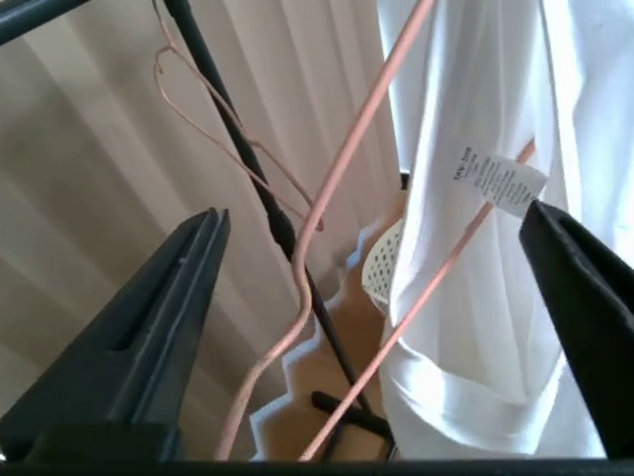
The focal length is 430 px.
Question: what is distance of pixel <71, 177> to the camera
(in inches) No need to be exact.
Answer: I'd say 24 in.

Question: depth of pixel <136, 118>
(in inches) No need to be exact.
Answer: About 27 in from the camera.

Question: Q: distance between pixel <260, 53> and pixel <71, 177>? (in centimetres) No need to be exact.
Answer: Somewhere around 41 cm.

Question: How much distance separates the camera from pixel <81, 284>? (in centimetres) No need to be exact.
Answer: I'd estimate 68 cm.

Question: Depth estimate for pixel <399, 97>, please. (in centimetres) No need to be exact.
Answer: 148 cm.

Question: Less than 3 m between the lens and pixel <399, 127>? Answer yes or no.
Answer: yes

